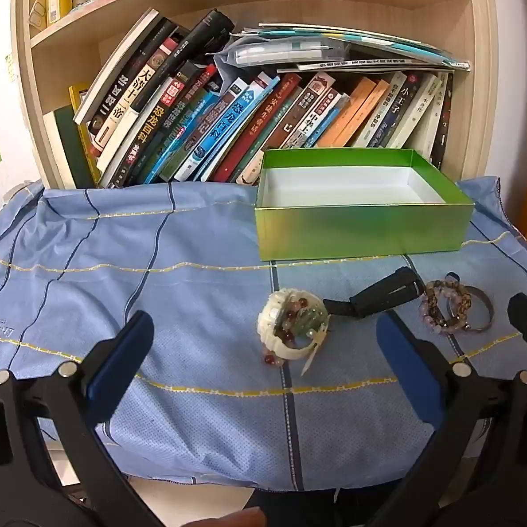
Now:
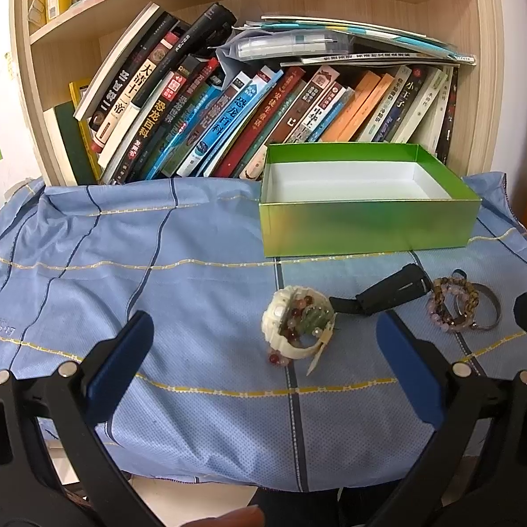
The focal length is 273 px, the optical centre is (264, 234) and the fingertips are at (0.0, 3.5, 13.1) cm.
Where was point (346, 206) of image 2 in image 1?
[341, 211]
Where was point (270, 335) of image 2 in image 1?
[265, 336]
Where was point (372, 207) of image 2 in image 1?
[367, 212]
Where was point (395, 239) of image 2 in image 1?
[389, 242]
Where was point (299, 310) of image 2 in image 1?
[294, 312]
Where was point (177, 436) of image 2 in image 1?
[174, 435]
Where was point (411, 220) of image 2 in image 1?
[405, 224]
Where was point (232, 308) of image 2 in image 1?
[228, 310]
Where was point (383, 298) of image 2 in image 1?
[376, 300]
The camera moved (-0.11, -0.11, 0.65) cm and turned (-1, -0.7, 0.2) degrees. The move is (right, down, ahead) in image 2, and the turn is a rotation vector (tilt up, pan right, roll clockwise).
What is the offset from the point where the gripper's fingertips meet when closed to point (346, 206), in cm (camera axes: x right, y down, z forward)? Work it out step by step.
In image 1: (341, 211)
Lens distortion: small
Corrected for the turn = (341, 211) rotated by (1, 0.7, -0.2) degrees = (345, 206)
Shift in x = 345 - 346 = -1 px, too small to triangulate
Depth ≈ 27.3 cm
Right of the camera ≈ 8.5 cm
Down from the camera ≈ -2.9 cm
From the fingertips = (right, down, depth) - fingertips = (8.5, -2.9, 27.3) - (0.0, 3.5, 13.1) = (8.5, -6.4, 14.2) cm
Is that point where the fingertips would close? no
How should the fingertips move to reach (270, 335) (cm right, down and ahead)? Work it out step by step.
In image 1: (265, 336)
Lens distortion: small
Corrected for the turn = (265, 336) rotated by (1, 0.7, -0.2) degrees = (269, 331)
Shift in y = 331 - 335 = -4 px, too small to triangulate
Depth ≈ 21.2 cm
Right of the camera ≈ 0.5 cm
Down from the camera ≈ 8.2 cm
From the fingertips = (right, down, depth) - fingertips = (0.5, 8.2, 21.2) - (0.0, 3.5, 13.1) = (0.5, 4.7, 8.1) cm
Is that point where the fingertips would close? no
